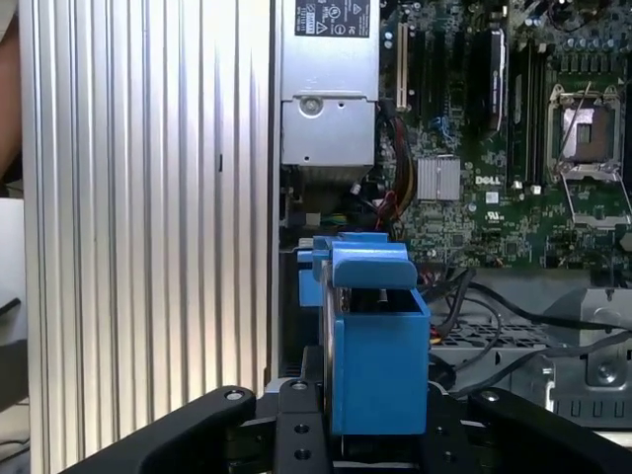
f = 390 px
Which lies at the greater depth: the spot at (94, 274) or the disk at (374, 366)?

spot at (94, 274)

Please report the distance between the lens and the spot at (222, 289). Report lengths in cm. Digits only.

42.8

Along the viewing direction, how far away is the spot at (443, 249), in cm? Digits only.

41.3

